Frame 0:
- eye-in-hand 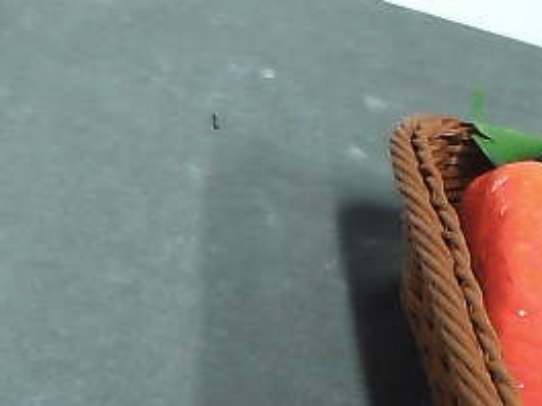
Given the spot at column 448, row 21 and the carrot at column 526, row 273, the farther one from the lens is the spot at column 448, row 21.
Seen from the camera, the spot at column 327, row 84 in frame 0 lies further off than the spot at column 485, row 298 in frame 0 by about 24 centimeters.
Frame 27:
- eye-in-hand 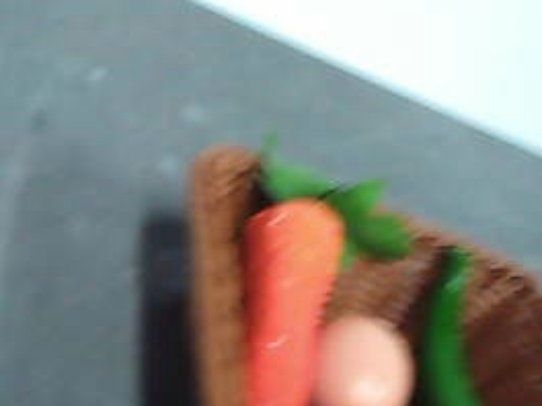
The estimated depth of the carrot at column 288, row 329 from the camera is 36 centimeters.
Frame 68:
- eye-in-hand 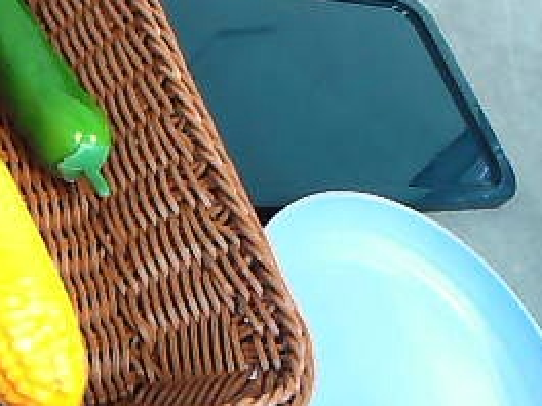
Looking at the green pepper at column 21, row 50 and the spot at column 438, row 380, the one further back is the spot at column 438, row 380.
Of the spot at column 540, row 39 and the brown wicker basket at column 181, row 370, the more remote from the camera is the spot at column 540, row 39.
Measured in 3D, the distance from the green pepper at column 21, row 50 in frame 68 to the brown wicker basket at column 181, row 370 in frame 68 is 15 centimeters.
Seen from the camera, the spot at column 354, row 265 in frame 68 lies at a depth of 49 centimeters.
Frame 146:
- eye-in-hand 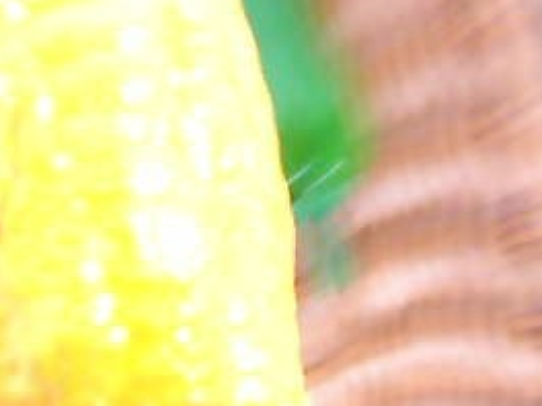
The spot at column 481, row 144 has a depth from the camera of 20 centimeters.
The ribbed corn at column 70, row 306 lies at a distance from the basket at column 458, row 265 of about 15 centimeters.
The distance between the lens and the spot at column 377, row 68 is 21 centimeters.
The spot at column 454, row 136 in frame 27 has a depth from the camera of 81 centimeters.
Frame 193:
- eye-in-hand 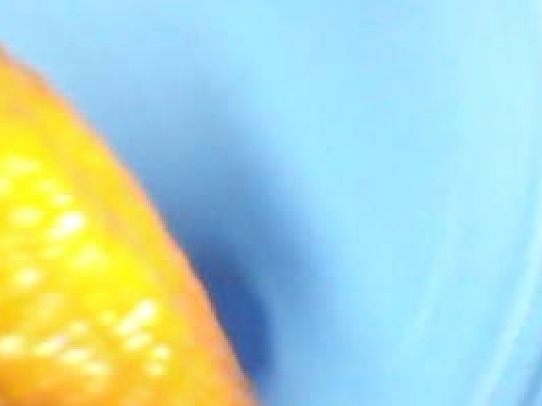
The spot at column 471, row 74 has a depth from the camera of 18 centimeters.
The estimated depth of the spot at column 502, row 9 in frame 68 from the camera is 75 centimeters.
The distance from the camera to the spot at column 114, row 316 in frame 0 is 33 centimeters.
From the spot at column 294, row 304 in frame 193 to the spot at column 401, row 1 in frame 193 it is 6 centimeters.
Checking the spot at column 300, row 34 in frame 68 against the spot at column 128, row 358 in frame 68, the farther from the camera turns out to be the spot at column 300, row 34 in frame 68.
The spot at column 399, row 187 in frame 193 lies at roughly 17 centimeters from the camera.
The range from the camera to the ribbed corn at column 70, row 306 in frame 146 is 8 centimeters.
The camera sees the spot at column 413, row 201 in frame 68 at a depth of 54 centimeters.
